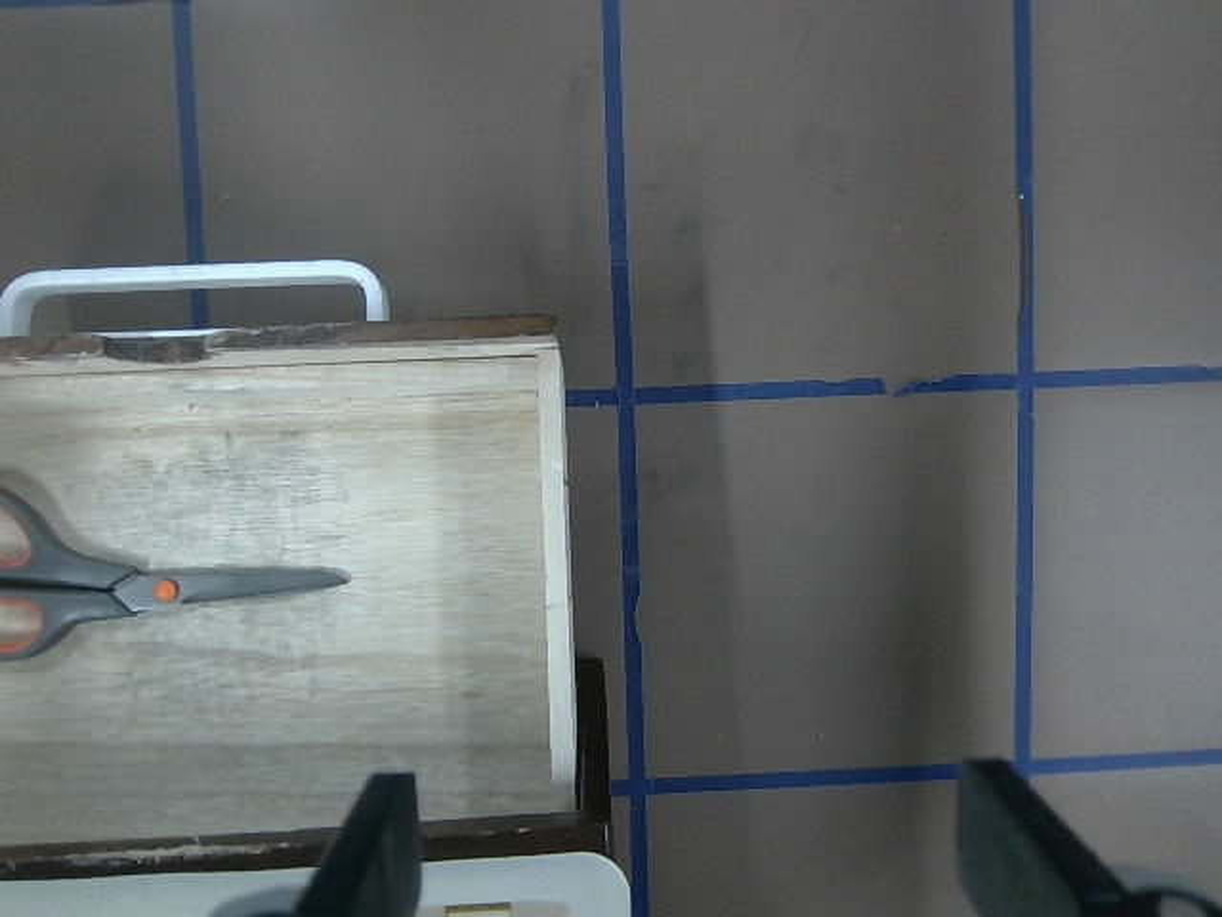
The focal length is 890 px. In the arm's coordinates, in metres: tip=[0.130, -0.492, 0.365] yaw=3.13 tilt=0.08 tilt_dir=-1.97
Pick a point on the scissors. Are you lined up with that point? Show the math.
Scissors: at (58, 587)
Going straight down, the gripper lands at: (623, 540)
Error right in the image ≈ -0.260 m
Error up in the image ≈ -0.002 m
Image right, in the arm's axes = (cos(yaw), sin(yaw)) = (cos(3.13), sin(3.13)) = (-1.000, 0.012)
Image up, in the arm's axes = (-sin(yaw), cos(yaw)) = (-0.012, -1.000)
Move = error right × image right + error up × image up = -0.260 × (-1.000, 0.012) + (-0.002) × (-0.012, -1.000) = (0.260, -0.001) m
New position = tip + move = (0.130, -0.492) + (0.260, -0.001) = (0.390, -0.493) m
Distance to move = √(0.260² + (-0.001)²) = 0.260 m
Lined up (within 0.02 m)? 0.260 ≥ 0.02, so no
